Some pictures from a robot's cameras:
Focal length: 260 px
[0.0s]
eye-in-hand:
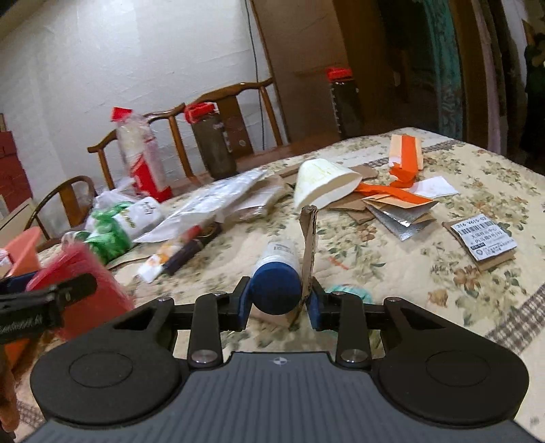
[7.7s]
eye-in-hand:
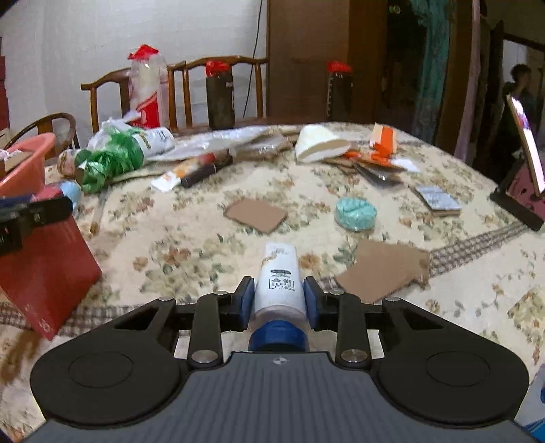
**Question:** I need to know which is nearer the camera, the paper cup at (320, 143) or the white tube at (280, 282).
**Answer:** the white tube

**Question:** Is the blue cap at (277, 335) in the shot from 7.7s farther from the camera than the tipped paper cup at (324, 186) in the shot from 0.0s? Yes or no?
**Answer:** no

